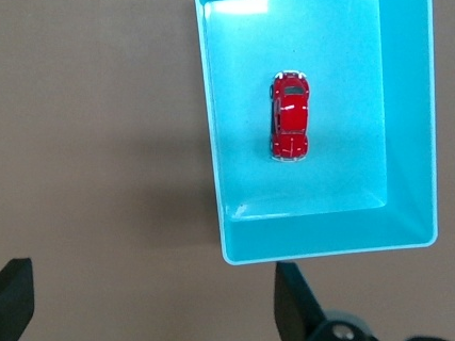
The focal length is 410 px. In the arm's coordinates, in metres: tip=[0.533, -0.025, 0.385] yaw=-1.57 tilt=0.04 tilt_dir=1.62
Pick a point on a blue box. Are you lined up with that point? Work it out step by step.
Blue box: pixel (407, 88)
Spot straight below the gripper: (186, 132)
Error right in the image ~ 0.260 m
Error up in the image ~ 0.058 m
Image right, in the arm's axes = (cos(yaw), sin(yaw)) = (cos(-1.57), sin(-1.57)) = (0.001, -1.000)
Image up, in the arm's axes = (-sin(yaw), cos(yaw)) = (1.000, 0.001)
Move = error right * image right + error up * image up = 0.260 * (0.001, -1.000) + 0.058 * (1.000, 0.001) = (0.058, -0.260) m
New position = tip + move = (0.533, -0.025) + (0.058, -0.260) = (0.591, -0.285) m
Distance to move = sqrt(0.058**2 + (-0.260)**2) = 0.266 m
Lined up (within 0.02 m)? 0.266 >= 0.02, so no
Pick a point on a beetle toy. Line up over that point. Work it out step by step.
Beetle toy: pixel (289, 116)
Spot straight below the gripper: (186, 132)
Error right in the image ~ 0.128 m
Error up in the image ~ 0.024 m
Image right, in the arm's axes = (cos(yaw), sin(yaw)) = (cos(-1.57), sin(-1.57)) = (0.001, -1.000)
Image up, in the arm's axes = (-sin(yaw), cos(yaw)) = (1.000, 0.001)
Move = error right * image right + error up * image up = 0.128 * (0.001, -1.000) + 0.024 * (1.000, 0.001) = (0.024, -0.128) m
New position = tip + move = (0.533, -0.025) + (0.024, -0.128) = (0.557, -0.153) m
Distance to move = sqrt(0.024**2 + (-0.128)**2) = 0.130 m
Lined up before the move (within 0.02 m)? 0.130 >= 0.02, so no
